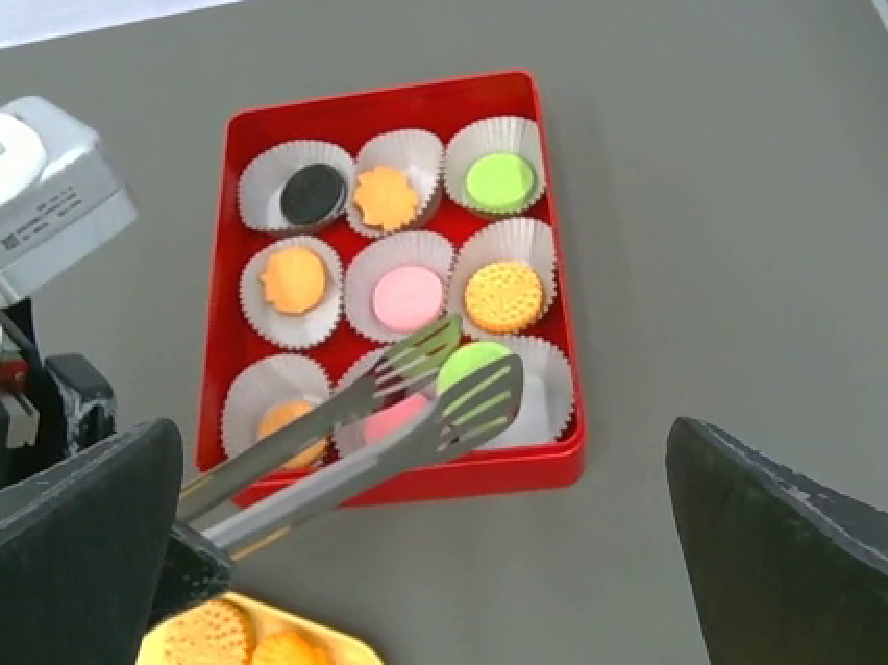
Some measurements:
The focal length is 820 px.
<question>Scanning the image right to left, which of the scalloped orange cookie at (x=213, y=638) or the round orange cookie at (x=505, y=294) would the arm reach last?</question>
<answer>the scalloped orange cookie</answer>
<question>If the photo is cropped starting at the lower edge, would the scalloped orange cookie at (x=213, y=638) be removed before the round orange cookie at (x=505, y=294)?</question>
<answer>yes</answer>
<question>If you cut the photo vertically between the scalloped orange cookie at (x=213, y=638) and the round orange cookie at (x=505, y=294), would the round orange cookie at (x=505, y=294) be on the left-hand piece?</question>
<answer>no</answer>
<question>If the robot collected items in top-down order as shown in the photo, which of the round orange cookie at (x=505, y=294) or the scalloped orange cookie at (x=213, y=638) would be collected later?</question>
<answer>the scalloped orange cookie</answer>
